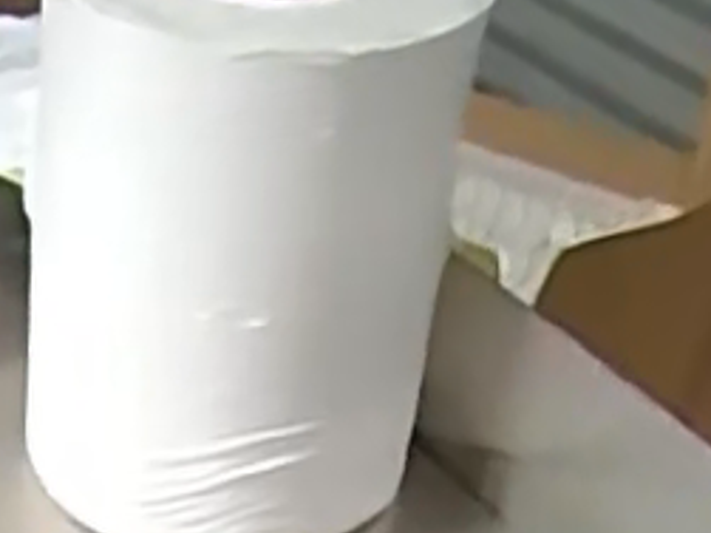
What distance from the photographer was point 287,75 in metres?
0.564

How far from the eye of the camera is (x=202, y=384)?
641 millimetres

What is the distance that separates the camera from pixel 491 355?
729 mm

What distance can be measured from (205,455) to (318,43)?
0.175 meters

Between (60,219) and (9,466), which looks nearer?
(60,219)

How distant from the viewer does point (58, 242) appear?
65.0cm

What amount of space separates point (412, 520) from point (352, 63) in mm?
247

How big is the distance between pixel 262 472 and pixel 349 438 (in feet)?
0.121

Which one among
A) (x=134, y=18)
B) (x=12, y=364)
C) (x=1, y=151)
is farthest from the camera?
(x=12, y=364)

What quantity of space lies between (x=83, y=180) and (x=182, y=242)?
1.83 inches

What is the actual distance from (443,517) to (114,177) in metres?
0.228

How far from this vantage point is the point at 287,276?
2.022 feet

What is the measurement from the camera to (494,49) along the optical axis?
184.1 cm

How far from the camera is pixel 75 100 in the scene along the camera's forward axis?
605 millimetres

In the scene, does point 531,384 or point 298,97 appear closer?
point 298,97

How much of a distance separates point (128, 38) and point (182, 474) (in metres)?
0.186

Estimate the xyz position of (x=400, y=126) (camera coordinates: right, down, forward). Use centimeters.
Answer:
(1.5, -4.8, 58.3)

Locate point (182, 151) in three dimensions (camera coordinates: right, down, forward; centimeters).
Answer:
(-6.0, -4.0, 58.3)

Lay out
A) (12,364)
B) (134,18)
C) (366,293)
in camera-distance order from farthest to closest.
(12,364) > (366,293) > (134,18)

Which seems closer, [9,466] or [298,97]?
[298,97]

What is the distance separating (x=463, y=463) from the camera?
0.766 m

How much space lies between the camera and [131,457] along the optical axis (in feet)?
2.164

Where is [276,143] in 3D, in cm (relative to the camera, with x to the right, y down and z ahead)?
(-2.7, -4.2, 57.9)
